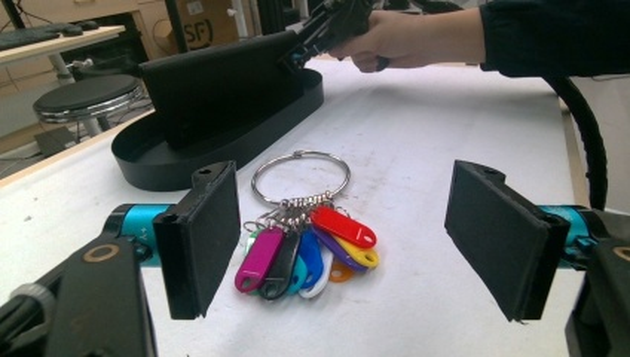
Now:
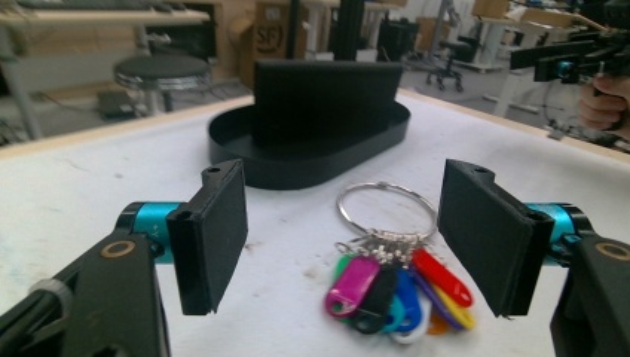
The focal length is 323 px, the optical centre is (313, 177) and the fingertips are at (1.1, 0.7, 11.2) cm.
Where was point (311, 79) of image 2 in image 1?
[206, 69]
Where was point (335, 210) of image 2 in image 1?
[251, 191]
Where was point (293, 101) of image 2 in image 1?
[195, 97]
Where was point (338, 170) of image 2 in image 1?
[256, 150]
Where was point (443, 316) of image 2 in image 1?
[345, 262]
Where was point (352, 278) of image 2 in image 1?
[258, 252]
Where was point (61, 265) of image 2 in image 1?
out of view
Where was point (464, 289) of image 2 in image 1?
[367, 232]
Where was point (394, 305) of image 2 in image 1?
[298, 266]
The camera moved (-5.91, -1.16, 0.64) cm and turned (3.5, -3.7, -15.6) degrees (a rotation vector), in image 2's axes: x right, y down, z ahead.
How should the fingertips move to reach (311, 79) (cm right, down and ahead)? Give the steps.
Same point in image 1: (206, 69)
Lens distortion: small
Without the rotation = (206, 69) rotated by (-3.5, 3.7, 15.6) degrees = (259, 71)
Disparity in x = 259 - 311 = -52 px
Pixels from centre = 259 - 313 = -54 px
Depth = (focal length * move right - pixels from centre * move ahead) / disparity = (323 * (-5.91) - (-54) * 0.64) / (-52) = (-1908.93 - (-34.56)) / (-52) = -1874.37 / (-52) = 36.0 cm
Right of the camera = (x - centre x) * depth / focal length = (311 - 313) * 36.0 / 323 = -0.2 cm
Down from the camera = (y - centre y) * depth / focal length = (79 - 177) * 36.0 / 323 = -10.9 cm
Offset = (right, down, depth) - fingertips = (-0.2, -10.9, 36.0) - (1.1, 0.7, 11.2) = (-1.3, -11.6, 24.8) cm
Between the fingers? no
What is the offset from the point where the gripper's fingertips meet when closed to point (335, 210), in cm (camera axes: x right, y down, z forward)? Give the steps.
Same point in image 1: (251, 191)
Lens distortion: small
Without the rotation = (251, 191) rotated by (-3.5, 3.7, 15.6) degrees = (268, 196)
Disparity in x = 268 - 335 = -67 px
Pixels from centre = 268 - 313 = -45 px
Depth = (focal length * move right - pixels from centre * move ahead) / disparity = (323 * (-5.91) - (-45) * 0.64) / (-67) = (-1908.93 - (-28.8)) / (-67) = -1880.13 / (-67) = 28.1 cm
Right of the camera = (x - centre x) * depth / focal length = (335 - 313) * 28.1 / 323 = 1.9 cm
Down from the camera = (y - centre y) * depth / focal length = (210 - 177) * 28.1 / 323 = 2.9 cm
Offset = (right, down, depth) - fingertips = (1.9, 2.9, 28.1) - (1.1, 0.7, 11.2) = (0.8, 2.2, 16.9) cm
Between the fingers? no
